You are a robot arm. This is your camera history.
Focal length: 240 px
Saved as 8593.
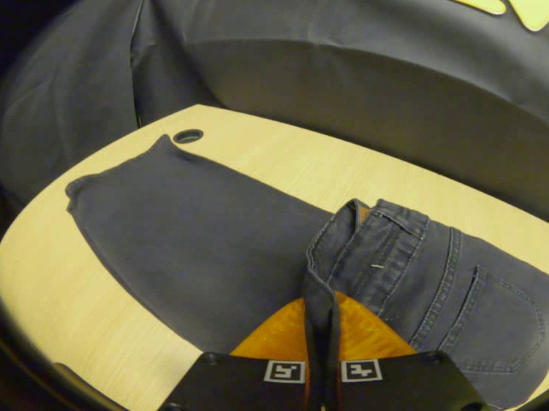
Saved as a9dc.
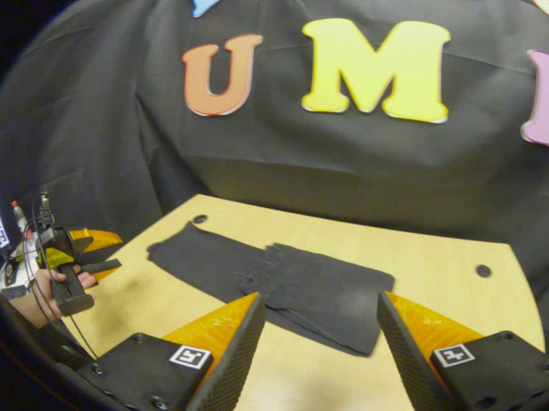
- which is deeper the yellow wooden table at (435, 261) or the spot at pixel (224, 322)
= yellow wooden table at (435, 261)
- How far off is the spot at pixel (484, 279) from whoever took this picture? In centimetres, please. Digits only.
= 42.9
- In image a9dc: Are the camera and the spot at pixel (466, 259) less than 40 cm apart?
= no
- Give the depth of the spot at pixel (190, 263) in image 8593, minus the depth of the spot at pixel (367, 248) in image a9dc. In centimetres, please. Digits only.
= -42.1
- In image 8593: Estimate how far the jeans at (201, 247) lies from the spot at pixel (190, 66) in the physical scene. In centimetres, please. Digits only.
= 41.9
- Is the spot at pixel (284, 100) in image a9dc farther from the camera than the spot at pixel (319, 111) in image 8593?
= yes
